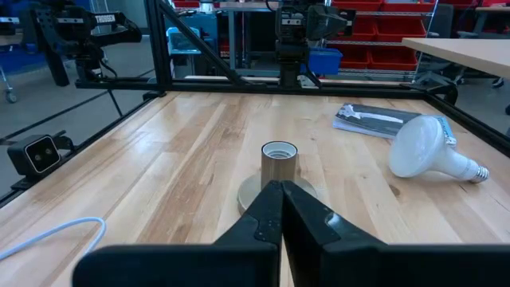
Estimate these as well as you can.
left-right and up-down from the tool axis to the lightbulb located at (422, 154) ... 20.6 cm right; 7.3 cm down
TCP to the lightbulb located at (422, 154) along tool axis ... 21.1 cm
